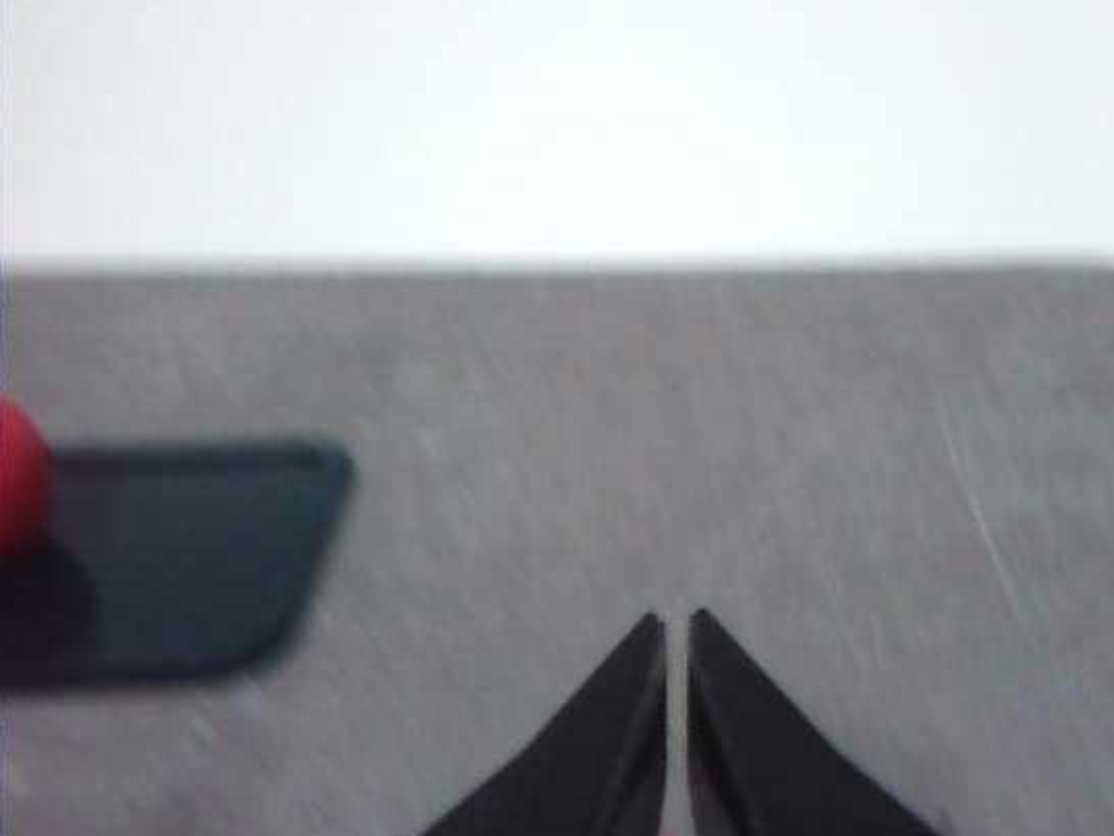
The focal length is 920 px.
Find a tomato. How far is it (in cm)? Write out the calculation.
Pixel: (13, 473)
Edges: (24, 411), (24, 545)
Size in pixels = 545 − 411 = 134 px
Real size ≈ 5.3 cm
Depth = focal length × real size ÷ size in pixels = 920 × 5.3 ÷ 134 = 36.4 cm
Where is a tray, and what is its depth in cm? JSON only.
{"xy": [171, 557], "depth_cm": 38.9}
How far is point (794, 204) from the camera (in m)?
0.733
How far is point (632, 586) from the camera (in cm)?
39.2
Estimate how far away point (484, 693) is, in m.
0.336
